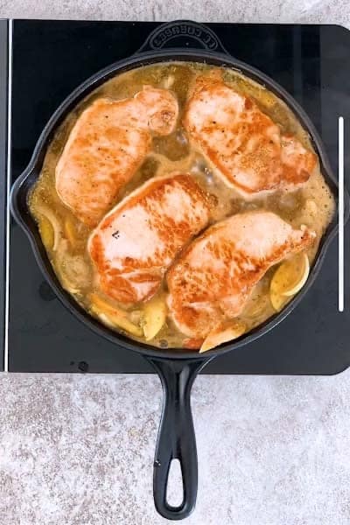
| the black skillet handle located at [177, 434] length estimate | 129 millimetres |
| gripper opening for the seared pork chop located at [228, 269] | 62 millimetres |
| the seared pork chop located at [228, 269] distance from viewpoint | 770 millimetres |
